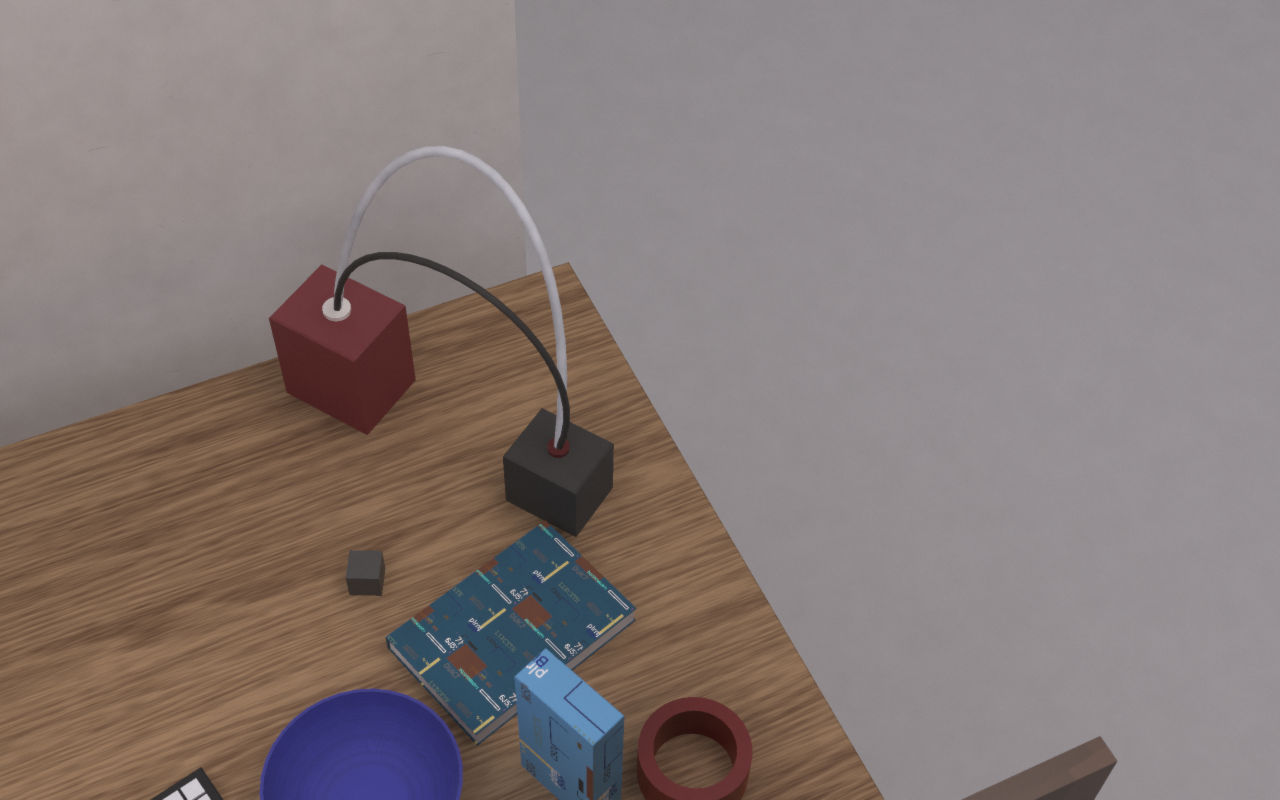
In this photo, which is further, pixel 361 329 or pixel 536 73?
pixel 536 73

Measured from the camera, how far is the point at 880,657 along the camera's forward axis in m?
2.29

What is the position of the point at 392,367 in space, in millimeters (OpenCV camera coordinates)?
(-261, -34, 1706)

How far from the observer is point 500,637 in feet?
5.10

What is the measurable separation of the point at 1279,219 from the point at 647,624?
1.75 metres

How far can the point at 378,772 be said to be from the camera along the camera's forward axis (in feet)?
4.89

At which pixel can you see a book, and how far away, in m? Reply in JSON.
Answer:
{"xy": [509, 628], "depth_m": 1.562}

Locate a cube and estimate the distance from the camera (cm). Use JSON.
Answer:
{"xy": [365, 573], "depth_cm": 158.5}

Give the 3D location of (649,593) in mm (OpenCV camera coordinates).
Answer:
(9, 193, 1616)

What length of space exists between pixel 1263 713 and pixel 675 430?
941 millimetres

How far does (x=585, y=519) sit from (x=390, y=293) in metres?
0.54

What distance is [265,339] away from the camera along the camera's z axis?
201.0 cm

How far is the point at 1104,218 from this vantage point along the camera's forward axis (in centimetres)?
282.9

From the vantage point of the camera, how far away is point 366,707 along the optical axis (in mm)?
1489

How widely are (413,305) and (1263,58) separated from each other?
1876 mm

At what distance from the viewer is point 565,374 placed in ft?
5.12

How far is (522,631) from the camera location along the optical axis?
5.119ft

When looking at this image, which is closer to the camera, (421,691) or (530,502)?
(421,691)
